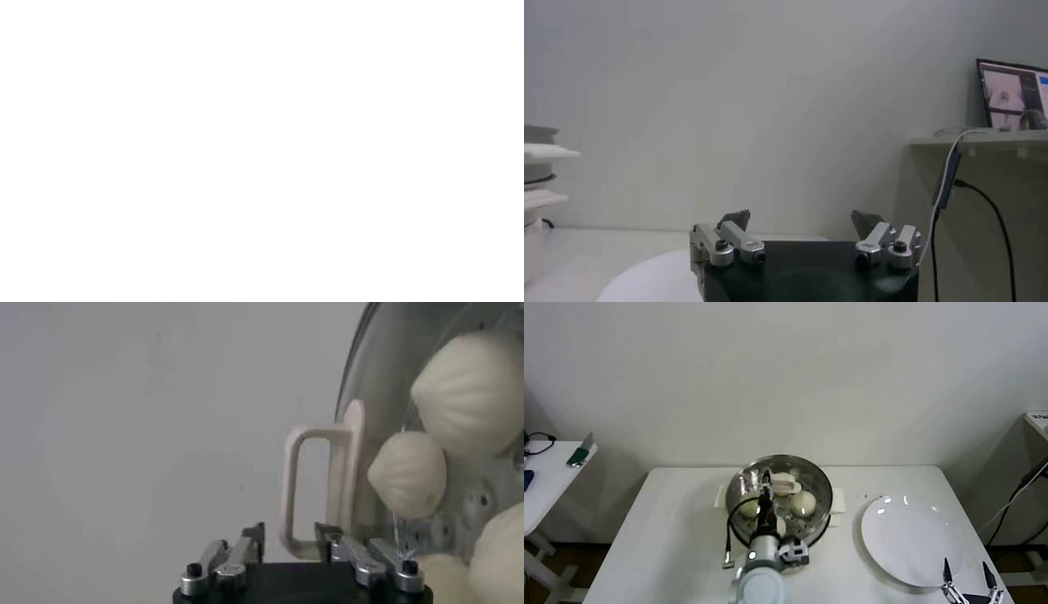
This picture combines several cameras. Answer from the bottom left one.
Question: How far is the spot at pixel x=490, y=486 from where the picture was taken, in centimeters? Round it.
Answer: 21 centimeters or so.

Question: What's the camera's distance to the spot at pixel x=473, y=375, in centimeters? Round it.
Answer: The depth is 18 centimeters.

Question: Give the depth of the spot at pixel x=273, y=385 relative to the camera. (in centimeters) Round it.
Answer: 50 centimeters from the camera.

